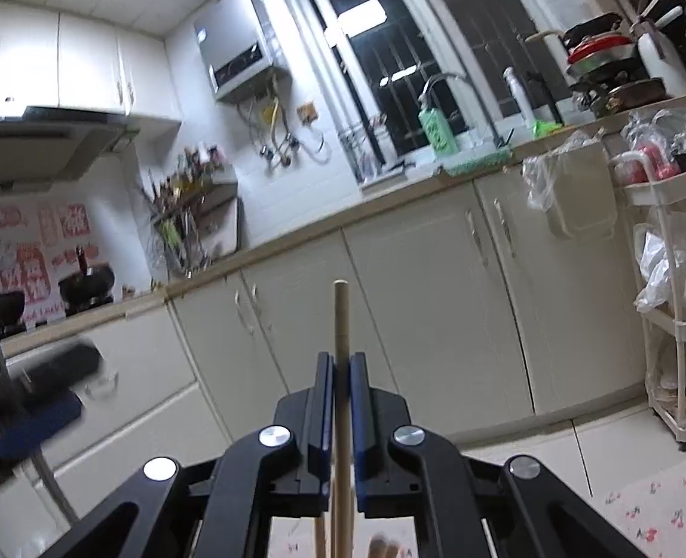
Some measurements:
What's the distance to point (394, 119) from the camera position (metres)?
Looks like 1.51 meters.

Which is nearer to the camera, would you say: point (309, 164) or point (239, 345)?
point (239, 345)

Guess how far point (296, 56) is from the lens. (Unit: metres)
Close to 1.49 meters.

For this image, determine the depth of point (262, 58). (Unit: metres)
1.36 meters.

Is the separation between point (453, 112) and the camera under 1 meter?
no

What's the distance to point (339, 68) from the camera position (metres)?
Approximately 1.54 meters.

